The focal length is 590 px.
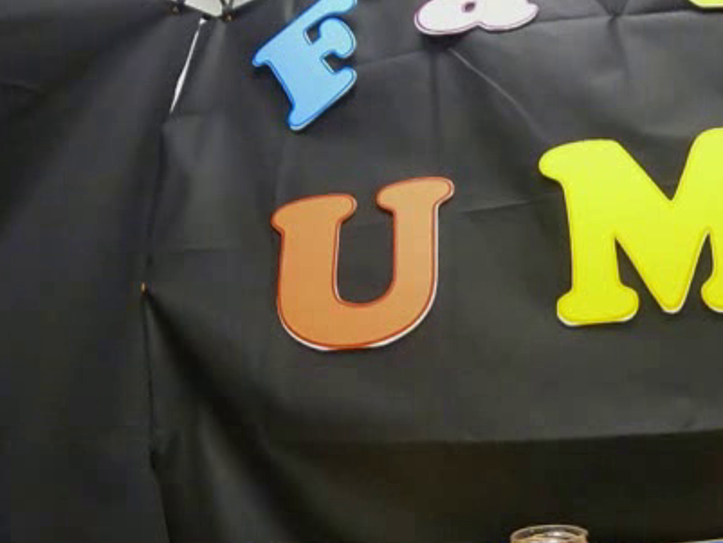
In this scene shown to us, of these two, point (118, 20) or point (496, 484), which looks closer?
point (496, 484)

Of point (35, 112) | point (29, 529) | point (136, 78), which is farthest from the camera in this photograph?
point (136, 78)

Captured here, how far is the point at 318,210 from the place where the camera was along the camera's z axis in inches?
35.68

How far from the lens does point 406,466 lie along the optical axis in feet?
2.410

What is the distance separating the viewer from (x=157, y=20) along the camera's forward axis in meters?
1.164

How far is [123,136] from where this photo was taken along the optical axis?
103.0 cm

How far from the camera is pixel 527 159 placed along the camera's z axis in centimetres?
80.4

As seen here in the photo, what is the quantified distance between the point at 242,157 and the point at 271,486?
0.641 meters

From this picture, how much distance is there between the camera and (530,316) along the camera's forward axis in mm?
738

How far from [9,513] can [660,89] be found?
1188 millimetres

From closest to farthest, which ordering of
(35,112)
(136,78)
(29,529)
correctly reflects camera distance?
1. (29,529)
2. (35,112)
3. (136,78)

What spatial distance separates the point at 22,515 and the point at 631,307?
3.021 ft

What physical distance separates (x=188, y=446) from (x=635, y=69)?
0.981 m

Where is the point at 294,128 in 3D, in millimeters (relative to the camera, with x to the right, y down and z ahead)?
(-125, -294, 1012)

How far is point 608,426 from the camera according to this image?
65.4 cm

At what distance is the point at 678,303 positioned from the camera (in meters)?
0.671

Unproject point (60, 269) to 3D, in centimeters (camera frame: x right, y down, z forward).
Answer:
(-49.4, -3.0, 86.0)

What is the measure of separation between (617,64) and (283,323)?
2.279ft

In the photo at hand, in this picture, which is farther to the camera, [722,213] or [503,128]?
[503,128]

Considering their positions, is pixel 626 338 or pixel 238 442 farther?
pixel 238 442

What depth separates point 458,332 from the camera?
764mm

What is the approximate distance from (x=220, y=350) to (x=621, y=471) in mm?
623

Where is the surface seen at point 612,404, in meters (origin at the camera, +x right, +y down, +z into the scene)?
(0.318, 0.185, 0.662)
